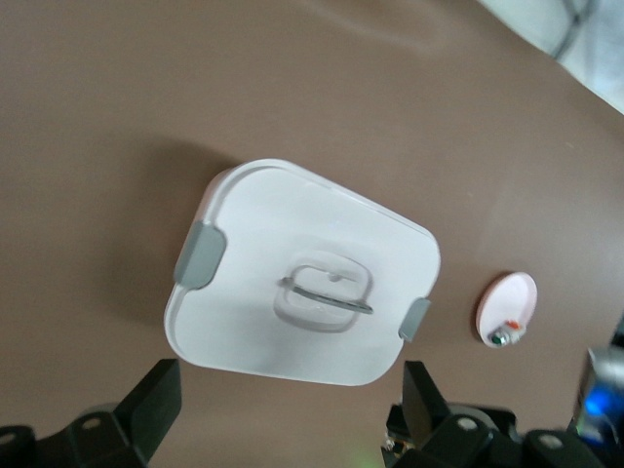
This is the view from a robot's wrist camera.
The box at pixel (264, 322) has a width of 23.7 centimetres.
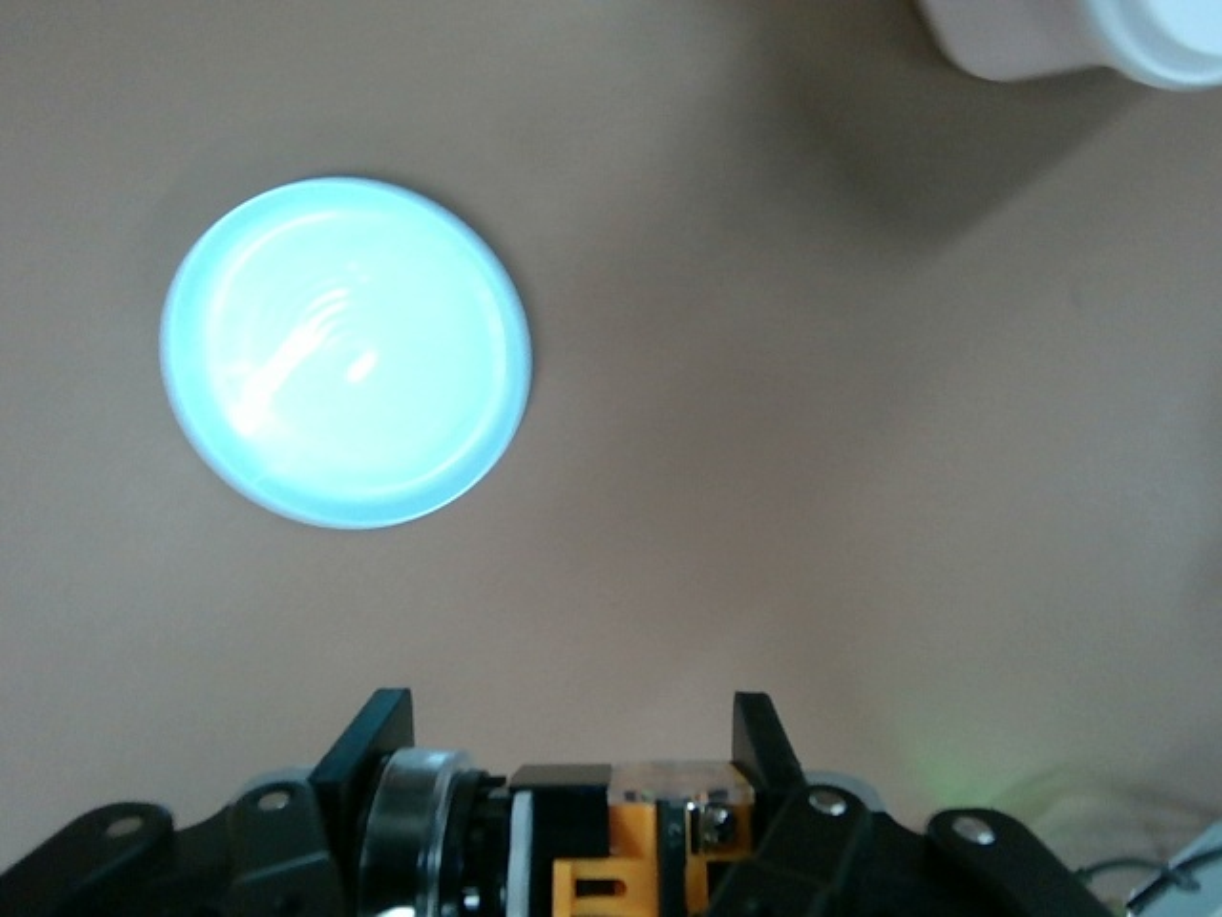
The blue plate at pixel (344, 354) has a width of 18.8 centimetres.
